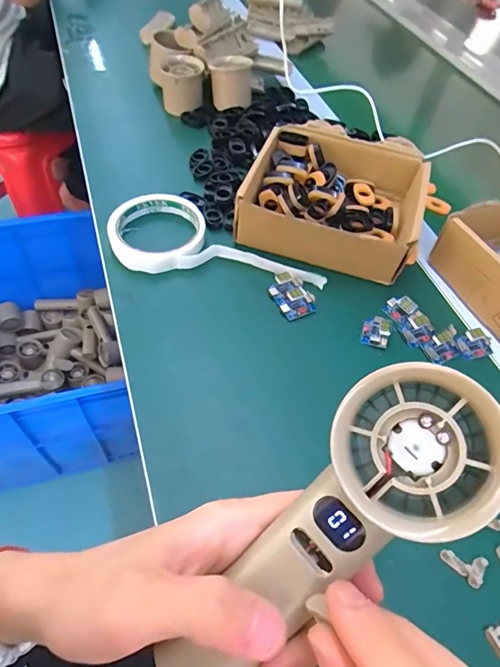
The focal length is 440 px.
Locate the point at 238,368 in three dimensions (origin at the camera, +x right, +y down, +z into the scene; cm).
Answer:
(-1.2, 3.8, 47.4)

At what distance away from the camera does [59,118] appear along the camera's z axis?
919mm

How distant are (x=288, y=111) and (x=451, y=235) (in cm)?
29.7

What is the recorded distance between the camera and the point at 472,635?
0.850 ft

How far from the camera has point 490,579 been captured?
27.7 centimetres

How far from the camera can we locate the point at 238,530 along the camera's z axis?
177 millimetres

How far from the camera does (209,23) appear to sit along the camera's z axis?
574 millimetres

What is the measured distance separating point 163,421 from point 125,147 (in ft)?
1.19

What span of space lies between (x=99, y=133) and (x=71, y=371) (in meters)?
0.61

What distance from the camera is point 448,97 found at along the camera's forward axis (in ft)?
4.18

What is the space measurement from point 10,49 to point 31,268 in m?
0.44

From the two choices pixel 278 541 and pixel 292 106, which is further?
pixel 292 106

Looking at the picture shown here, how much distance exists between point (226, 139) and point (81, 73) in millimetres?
267

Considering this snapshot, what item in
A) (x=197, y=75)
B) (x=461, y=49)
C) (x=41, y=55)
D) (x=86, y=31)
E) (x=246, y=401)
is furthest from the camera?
(x=461, y=49)

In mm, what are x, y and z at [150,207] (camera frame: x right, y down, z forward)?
(-103, -130, 452)

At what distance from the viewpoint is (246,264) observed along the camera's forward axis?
1.398 feet

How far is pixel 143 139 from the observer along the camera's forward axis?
585mm

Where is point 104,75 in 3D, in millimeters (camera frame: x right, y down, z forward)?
(-211, -376, 637)

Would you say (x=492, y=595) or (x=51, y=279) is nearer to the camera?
(x=492, y=595)

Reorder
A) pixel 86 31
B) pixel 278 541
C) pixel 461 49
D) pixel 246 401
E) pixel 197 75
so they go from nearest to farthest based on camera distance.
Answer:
pixel 278 541 < pixel 246 401 < pixel 197 75 < pixel 86 31 < pixel 461 49

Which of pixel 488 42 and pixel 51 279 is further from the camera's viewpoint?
pixel 488 42

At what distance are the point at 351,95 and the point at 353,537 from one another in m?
0.55

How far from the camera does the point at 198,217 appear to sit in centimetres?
43.9
